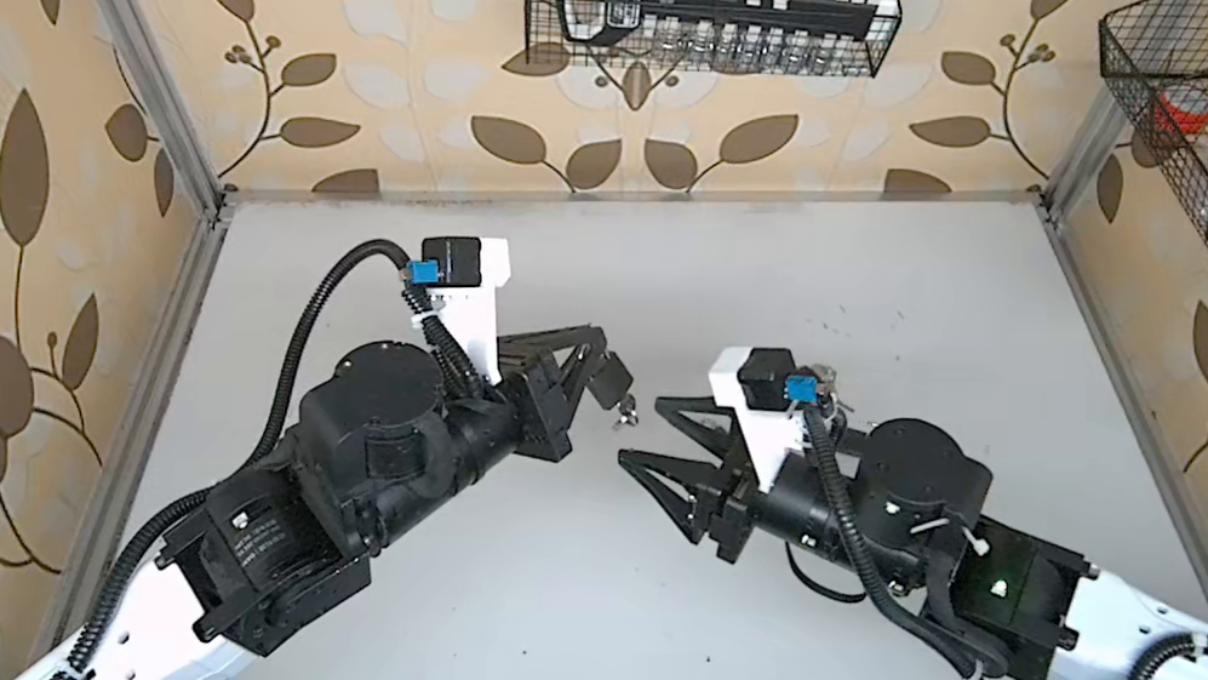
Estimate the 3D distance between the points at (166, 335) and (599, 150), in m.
0.614
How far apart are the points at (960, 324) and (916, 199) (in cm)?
22.2
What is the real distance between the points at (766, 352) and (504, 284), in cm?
17.0
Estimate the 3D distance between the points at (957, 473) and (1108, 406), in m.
0.662
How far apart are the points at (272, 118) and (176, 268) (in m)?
0.252
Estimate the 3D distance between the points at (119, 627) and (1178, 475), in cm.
107.8
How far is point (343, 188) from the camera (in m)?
1.269
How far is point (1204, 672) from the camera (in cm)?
47.0
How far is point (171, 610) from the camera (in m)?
0.442
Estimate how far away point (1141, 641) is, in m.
0.488
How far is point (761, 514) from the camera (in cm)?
58.7
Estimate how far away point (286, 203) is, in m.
1.233
